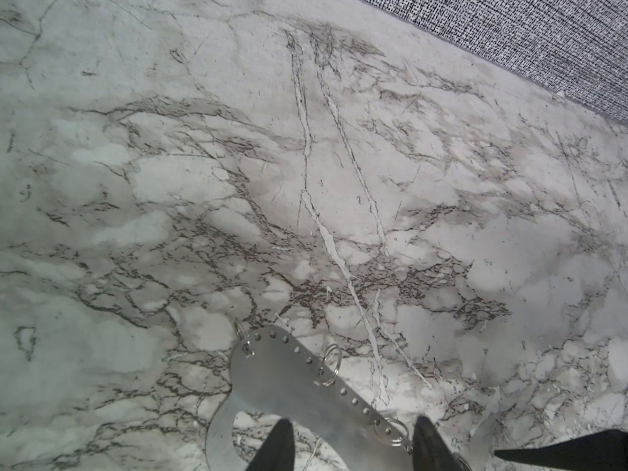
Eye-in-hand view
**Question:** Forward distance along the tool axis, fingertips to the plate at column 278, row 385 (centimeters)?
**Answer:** 7.8 centimeters

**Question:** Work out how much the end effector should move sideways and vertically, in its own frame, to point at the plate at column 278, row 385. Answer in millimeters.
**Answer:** left by 43 millimeters, down by 65 millimeters

